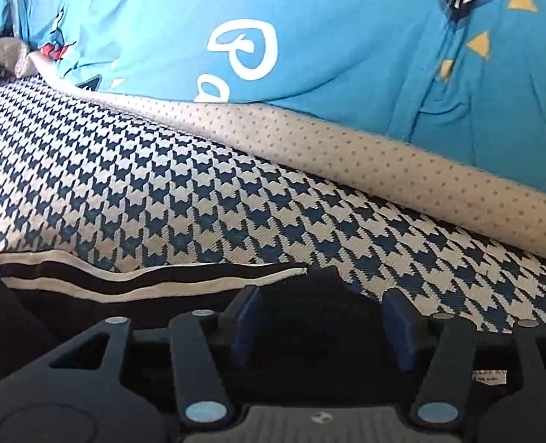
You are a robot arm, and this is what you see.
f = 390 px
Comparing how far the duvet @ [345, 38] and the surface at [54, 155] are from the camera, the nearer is the duvet @ [345, 38].
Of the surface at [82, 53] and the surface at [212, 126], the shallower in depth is the surface at [212, 126].
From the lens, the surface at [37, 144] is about 34.0 cm away.
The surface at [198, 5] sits 32.9 cm from the camera.
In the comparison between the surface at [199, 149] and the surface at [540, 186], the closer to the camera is the surface at [540, 186].
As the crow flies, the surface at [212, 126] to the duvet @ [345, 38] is 13.1 cm.
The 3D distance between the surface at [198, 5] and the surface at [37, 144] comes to 20.8 cm.
